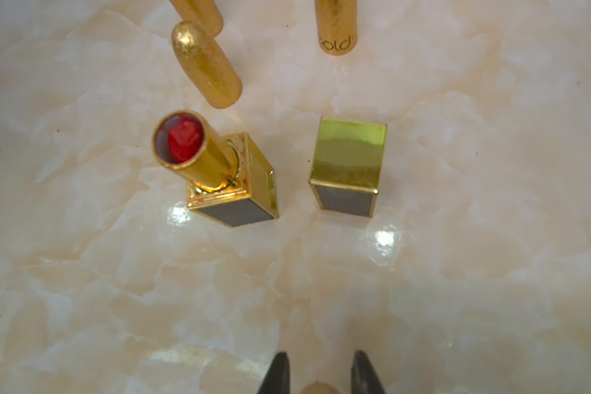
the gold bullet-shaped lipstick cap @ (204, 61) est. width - 2 centimeters
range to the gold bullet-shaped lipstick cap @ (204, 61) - 13 centimeters
